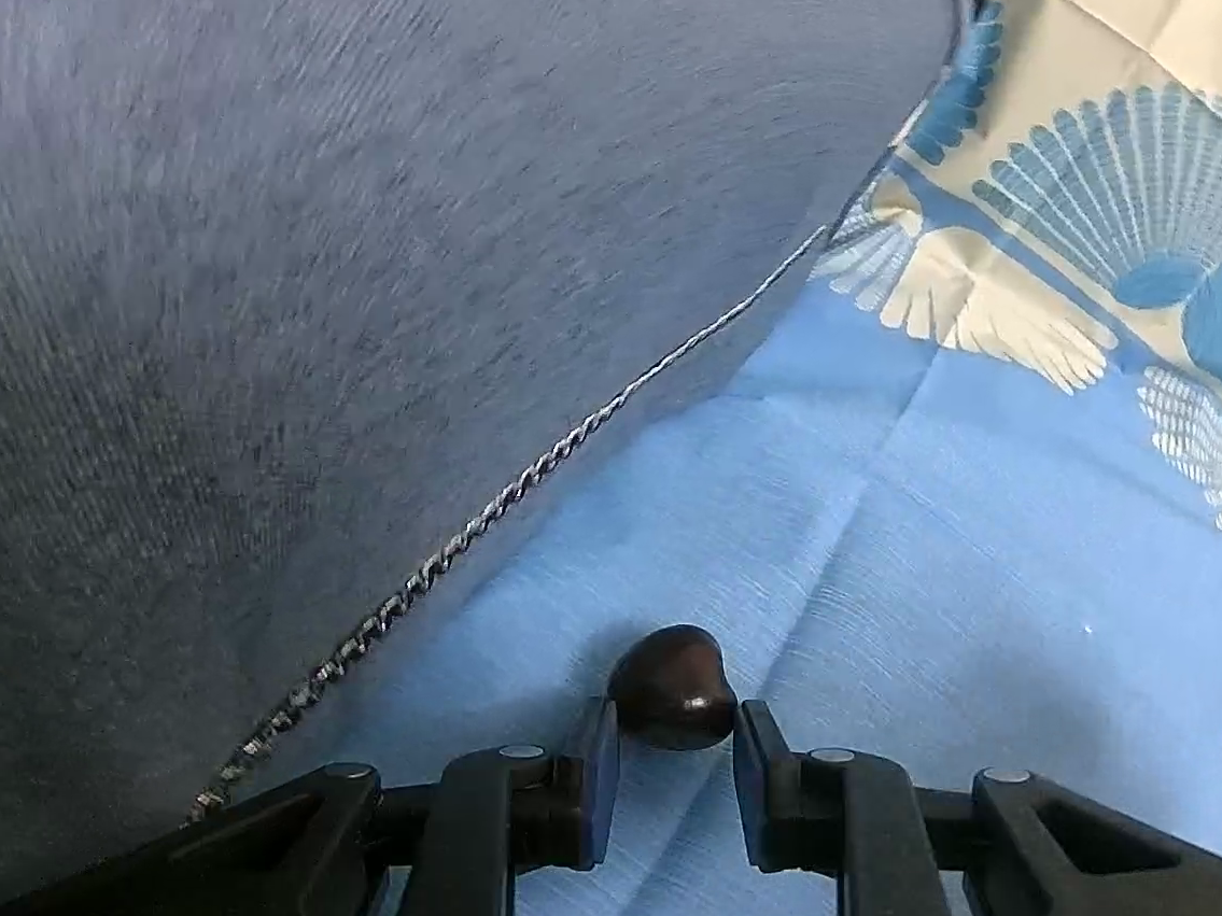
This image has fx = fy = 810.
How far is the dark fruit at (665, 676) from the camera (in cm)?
15.7
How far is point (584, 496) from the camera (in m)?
0.244
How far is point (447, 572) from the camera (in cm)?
16.8
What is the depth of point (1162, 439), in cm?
40.0
